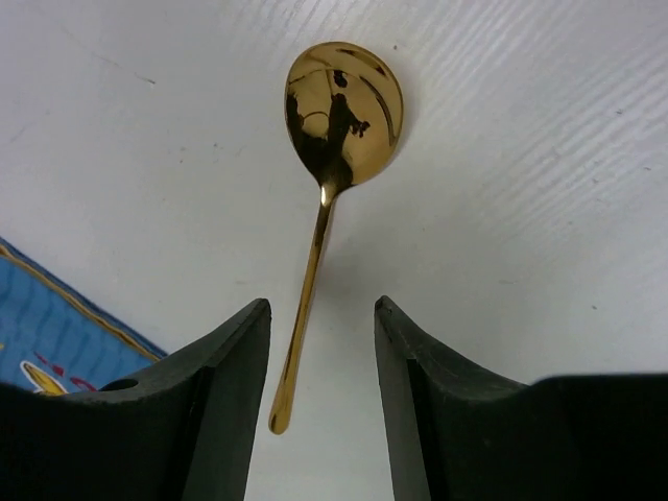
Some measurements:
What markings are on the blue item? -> Red and yellow markings
Measured only along the gripper's pointing direction, how far away from the fingertips is the gold spoon at pixel (336, 110)? -> About 1.6 inches
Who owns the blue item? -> I can't tell who owns it from the photo.
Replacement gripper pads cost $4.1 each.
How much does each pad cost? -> Each pad costs $4.1.
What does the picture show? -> A shiny gold spoon lies on a white surface between two black gripper fingers, with part of a blue item at the left edge.
